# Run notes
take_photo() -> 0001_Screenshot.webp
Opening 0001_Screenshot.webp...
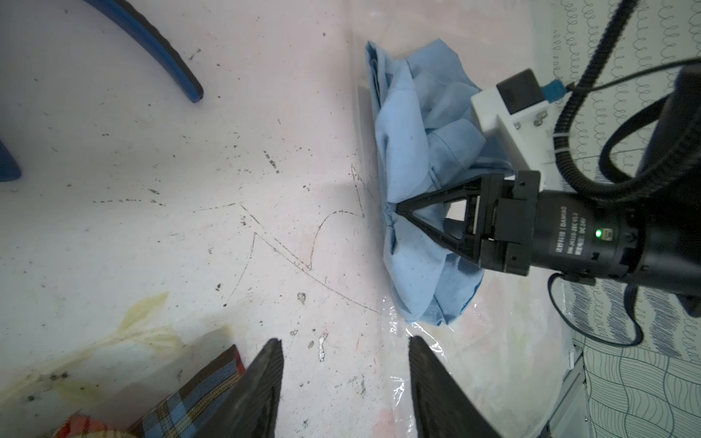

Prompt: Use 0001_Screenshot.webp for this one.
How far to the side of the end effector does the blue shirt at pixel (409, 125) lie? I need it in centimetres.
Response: 5.0 cm to the right

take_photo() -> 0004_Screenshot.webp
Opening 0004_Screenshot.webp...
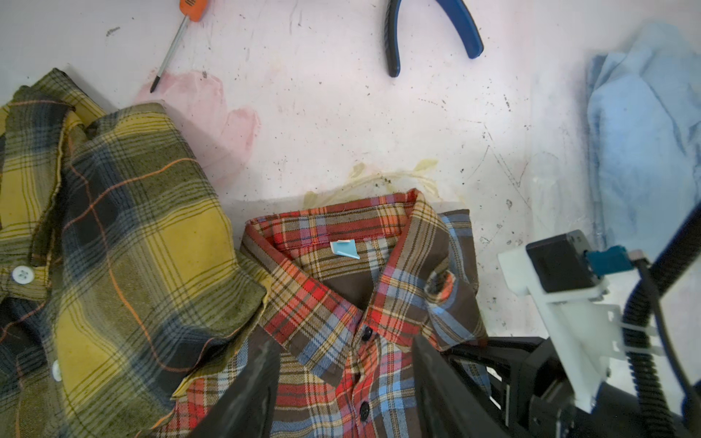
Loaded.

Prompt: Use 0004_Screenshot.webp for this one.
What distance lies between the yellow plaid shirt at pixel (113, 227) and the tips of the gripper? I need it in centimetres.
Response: 18.3 cm

